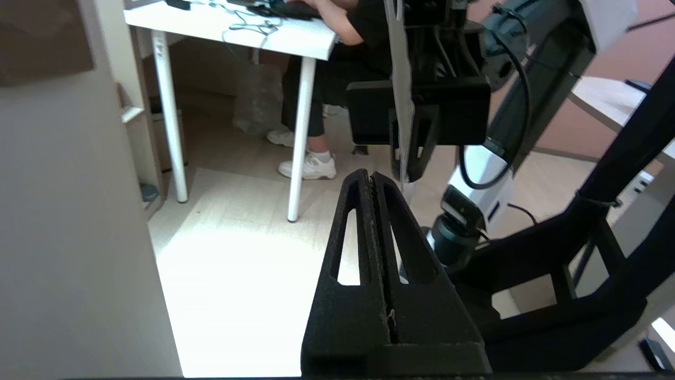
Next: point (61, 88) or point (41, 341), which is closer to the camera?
point (61, 88)
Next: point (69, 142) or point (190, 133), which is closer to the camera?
point (69, 142)
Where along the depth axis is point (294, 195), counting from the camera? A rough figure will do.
about 1.4 meters
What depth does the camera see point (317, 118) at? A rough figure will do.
about 1.5 meters
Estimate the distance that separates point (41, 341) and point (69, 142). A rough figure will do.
about 0.2 meters
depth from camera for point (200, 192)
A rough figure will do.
about 1.5 meters
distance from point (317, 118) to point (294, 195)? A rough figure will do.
about 0.4 meters
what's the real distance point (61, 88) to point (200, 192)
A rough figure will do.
about 1.3 meters
